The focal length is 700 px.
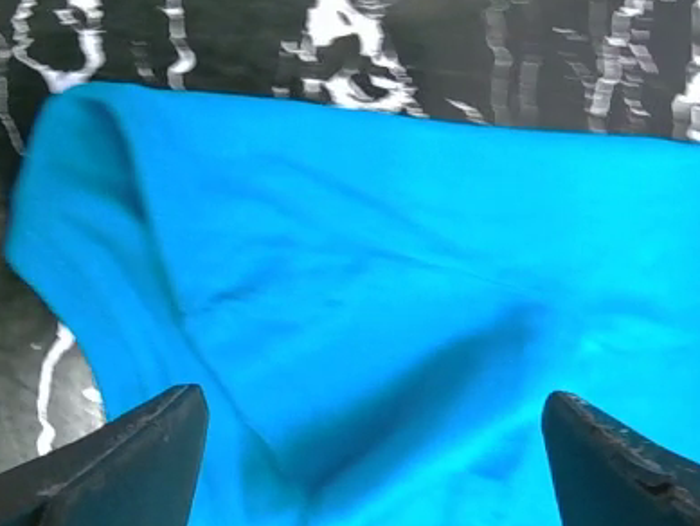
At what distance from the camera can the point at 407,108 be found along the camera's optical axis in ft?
0.96

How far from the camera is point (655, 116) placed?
36.5cm

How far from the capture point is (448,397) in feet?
0.99

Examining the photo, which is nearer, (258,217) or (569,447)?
(569,447)

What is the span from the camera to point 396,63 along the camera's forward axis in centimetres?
28.8

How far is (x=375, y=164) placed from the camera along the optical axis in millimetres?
283

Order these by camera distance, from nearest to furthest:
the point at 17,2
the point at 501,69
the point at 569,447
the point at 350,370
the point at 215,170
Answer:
the point at 569,447, the point at 17,2, the point at 215,170, the point at 350,370, the point at 501,69

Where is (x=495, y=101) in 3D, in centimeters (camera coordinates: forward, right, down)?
(31.4, 6.5, -7.1)

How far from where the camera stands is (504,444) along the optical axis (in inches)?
13.07

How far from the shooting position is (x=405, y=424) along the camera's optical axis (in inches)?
11.55

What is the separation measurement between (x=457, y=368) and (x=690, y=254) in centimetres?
17.1

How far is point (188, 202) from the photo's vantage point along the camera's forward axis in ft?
0.80

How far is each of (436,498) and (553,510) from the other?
0.267ft

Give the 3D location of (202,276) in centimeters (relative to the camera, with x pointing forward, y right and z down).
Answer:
(25.0, -5.2, 0.5)

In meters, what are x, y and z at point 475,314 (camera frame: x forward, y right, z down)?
(0.312, 0.057, 0.023)

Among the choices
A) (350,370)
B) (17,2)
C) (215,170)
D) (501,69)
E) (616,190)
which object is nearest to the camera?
(17,2)

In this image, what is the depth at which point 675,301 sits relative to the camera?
38.3 centimetres

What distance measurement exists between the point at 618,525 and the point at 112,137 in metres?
0.20

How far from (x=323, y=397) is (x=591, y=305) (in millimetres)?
154

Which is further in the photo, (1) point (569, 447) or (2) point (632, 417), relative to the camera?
(2) point (632, 417)

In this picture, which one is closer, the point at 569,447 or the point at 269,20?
the point at 569,447

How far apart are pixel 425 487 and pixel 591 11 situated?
235mm

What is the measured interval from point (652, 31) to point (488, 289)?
164mm
